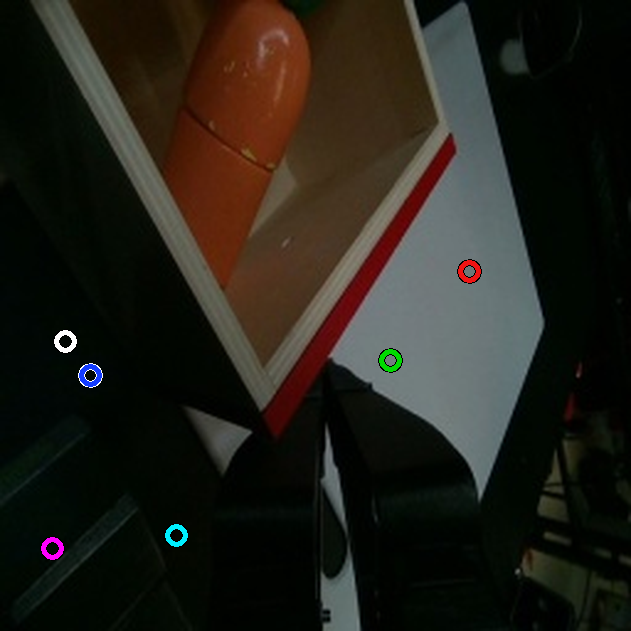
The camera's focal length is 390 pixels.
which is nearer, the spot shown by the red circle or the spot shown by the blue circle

The spot shown by the blue circle.

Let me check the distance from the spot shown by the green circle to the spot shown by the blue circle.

18.8 centimeters.

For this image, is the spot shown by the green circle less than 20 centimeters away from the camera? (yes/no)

No.

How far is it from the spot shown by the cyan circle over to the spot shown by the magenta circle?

7.0 centimeters.

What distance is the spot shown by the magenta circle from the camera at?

11.6 centimeters.

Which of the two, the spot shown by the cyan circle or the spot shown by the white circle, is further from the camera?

The spot shown by the cyan circle.

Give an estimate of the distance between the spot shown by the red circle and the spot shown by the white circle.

31.1 centimeters.

